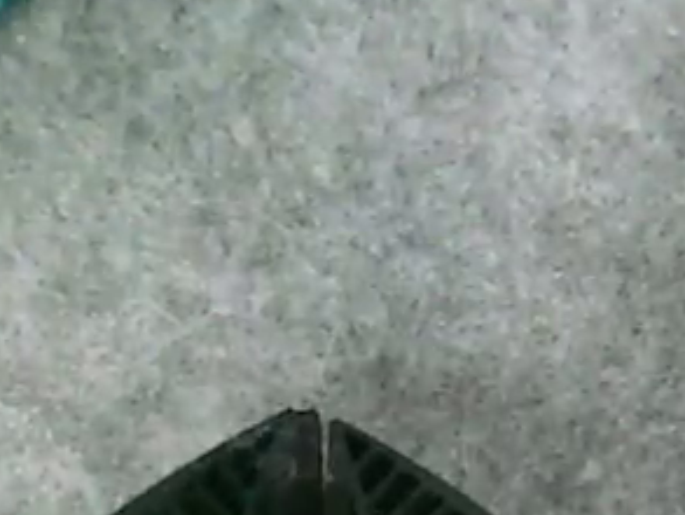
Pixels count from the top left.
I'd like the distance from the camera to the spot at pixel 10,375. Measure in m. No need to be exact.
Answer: 0.14 m
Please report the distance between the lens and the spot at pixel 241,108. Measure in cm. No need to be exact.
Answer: 14 cm
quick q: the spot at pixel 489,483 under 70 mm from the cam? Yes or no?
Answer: no
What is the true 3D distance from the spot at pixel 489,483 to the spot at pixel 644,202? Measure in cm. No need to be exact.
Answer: 4 cm
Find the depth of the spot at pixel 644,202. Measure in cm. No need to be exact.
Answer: 14 cm
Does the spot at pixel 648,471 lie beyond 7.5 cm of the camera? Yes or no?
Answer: yes
